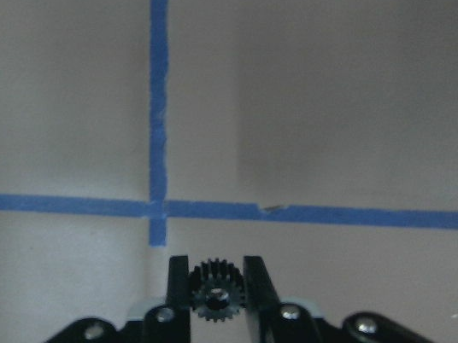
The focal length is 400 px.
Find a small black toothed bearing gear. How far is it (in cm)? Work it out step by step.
Location: (215, 281)
Edge pixels: (214, 260), (220, 319)
Span in pixels = sqrt((220 - 214)^2 + (319 - 260)^2) = 59 px
Physical span ≈ 2.2 cm
Distance = focal length * physical span / span in pixels = 400 * 2.2 / 59 = 14.9 cm
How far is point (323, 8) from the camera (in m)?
0.202
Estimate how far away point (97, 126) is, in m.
0.218
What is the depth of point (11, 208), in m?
0.228
